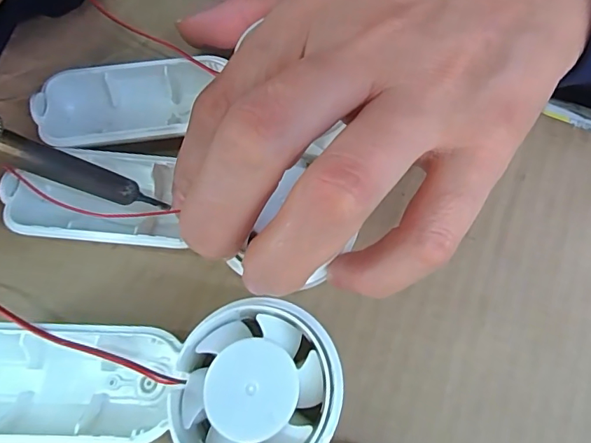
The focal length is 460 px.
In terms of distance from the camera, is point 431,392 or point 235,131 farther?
point 431,392

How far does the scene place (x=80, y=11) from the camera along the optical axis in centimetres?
18.9

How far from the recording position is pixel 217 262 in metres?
0.165

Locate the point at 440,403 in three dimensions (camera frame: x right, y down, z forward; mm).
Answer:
(45, 55, 148)

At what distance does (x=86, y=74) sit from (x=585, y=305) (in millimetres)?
191

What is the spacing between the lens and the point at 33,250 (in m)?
0.166

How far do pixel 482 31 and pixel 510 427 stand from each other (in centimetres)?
11.8

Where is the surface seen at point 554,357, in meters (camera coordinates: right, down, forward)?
(0.084, 0.043, 0.150)

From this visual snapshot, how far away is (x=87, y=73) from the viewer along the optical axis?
167 millimetres

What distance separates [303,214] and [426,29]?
60 millimetres

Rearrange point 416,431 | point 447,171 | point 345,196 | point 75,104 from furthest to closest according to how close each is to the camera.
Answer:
point 75,104
point 416,431
point 447,171
point 345,196

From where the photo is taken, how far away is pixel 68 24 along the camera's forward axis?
0.187 metres

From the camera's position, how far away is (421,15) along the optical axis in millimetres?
114

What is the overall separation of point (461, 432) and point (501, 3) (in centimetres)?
12.7

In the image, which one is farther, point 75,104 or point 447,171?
point 75,104

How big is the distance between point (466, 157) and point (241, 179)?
0.189 ft

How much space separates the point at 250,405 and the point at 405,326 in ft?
0.184

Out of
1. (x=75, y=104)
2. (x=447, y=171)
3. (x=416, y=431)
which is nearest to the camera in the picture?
(x=447, y=171)

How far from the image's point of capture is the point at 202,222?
112 mm

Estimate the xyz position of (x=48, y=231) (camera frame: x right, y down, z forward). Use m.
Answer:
(-0.076, 0.002, 0.152)

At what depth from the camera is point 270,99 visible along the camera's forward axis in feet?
0.323

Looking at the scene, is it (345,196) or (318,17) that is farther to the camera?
(318,17)

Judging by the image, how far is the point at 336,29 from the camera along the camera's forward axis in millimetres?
114
